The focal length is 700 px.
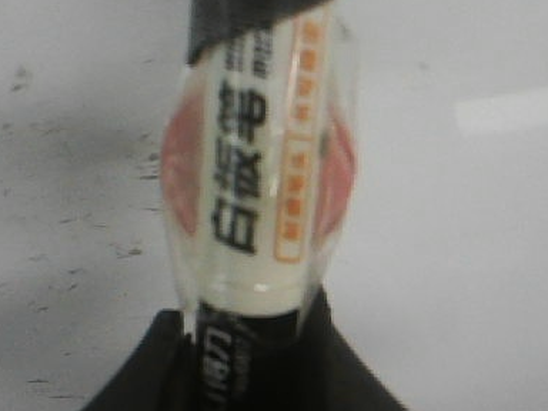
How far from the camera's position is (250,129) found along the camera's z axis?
89 millimetres

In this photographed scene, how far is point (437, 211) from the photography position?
0.217 metres

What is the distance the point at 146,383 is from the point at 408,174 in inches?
5.12

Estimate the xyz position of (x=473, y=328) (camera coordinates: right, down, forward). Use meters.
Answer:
(0.072, 0.044, 0.257)

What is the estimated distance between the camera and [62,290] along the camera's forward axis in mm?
227

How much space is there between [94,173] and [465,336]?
0.485 ft

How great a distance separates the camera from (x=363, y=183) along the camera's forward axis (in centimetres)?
20.7

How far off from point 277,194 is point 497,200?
141 mm

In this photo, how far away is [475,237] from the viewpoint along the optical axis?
22.6 cm

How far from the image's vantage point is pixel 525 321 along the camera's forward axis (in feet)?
0.841

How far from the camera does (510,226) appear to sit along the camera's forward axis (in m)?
0.224

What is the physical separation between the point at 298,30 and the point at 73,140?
11.6cm

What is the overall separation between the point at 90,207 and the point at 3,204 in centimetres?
2.5

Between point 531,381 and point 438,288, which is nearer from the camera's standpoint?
point 438,288

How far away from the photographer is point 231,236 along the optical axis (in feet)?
0.307

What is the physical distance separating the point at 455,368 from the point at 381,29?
152 mm

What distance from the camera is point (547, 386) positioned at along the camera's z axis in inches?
11.24

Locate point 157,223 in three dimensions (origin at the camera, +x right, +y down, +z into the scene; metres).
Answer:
(-0.035, 0.005, 0.210)

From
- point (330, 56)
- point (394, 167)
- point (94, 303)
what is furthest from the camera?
point (94, 303)

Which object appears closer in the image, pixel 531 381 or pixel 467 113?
pixel 467 113

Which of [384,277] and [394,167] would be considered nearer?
[394,167]

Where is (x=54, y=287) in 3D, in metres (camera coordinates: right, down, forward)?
(-0.071, 0.027, 0.225)

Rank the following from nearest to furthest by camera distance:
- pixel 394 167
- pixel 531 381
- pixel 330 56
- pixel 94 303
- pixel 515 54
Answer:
pixel 330 56 < pixel 515 54 < pixel 394 167 < pixel 94 303 < pixel 531 381
